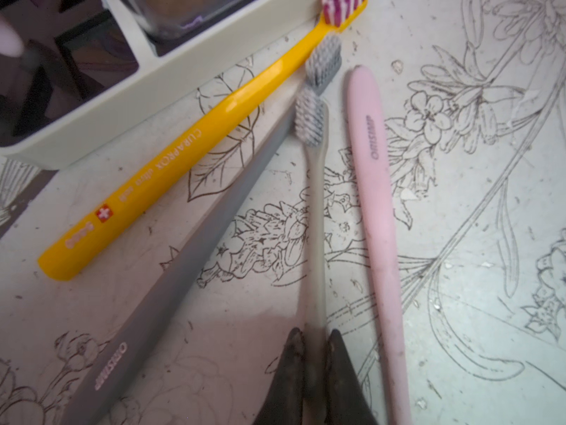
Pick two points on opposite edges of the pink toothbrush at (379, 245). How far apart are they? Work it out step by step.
Real size ≈ 1.2 cm
Endpoints: (367, 247), (395, 244)
Size in pixels = √((395 - 367)² + (247 - 244)²) = 28 px
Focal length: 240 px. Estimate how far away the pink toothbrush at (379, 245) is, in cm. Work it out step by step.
Depth = focal length · real size / size in pixels = 240 · 1.2 / 28 = 10.3 cm
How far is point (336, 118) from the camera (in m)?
0.111
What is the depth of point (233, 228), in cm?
10.5
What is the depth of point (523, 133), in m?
0.108
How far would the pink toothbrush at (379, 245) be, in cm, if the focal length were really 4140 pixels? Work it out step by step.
Depth = focal length · real size / size in pixels = 4140 · 1.2 / 28 = 177.4 cm
